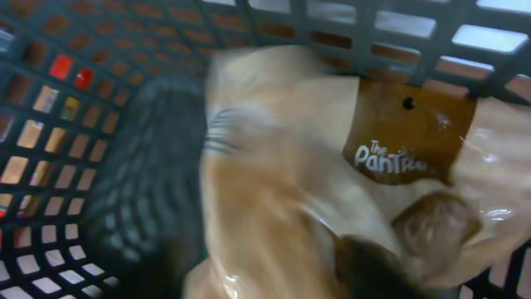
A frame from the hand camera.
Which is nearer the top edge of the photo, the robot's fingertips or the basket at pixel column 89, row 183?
the basket at pixel column 89, row 183
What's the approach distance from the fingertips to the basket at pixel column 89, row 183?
7.2 inches
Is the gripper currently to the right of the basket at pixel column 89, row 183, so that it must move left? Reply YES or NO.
YES
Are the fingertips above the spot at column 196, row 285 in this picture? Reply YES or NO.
YES
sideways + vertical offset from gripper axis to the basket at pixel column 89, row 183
left 7.8 inches / down 3.5 inches
